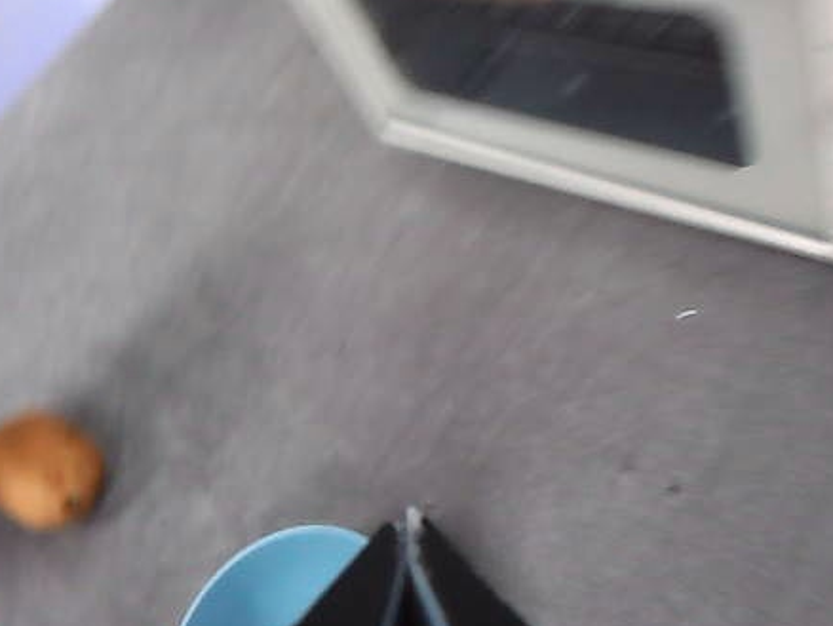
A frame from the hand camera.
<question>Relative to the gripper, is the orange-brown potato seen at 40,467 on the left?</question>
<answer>Yes</answer>
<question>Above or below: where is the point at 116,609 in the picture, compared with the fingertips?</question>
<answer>Below</answer>
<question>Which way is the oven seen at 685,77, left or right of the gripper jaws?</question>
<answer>Right</answer>
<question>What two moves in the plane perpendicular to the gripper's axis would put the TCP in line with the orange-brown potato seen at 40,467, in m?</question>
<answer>Left 0.212 m and down 0.153 m</answer>
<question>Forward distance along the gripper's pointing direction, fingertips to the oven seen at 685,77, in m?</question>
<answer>0.263 m</answer>
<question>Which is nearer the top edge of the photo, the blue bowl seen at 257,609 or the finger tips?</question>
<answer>The finger tips</answer>
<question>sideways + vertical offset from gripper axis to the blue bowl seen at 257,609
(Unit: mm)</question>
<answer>Left 73 mm and down 177 mm</answer>
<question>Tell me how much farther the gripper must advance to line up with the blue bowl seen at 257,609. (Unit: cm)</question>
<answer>22.2 cm</answer>
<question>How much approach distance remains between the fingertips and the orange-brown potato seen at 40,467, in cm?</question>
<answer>32.3 cm</answer>
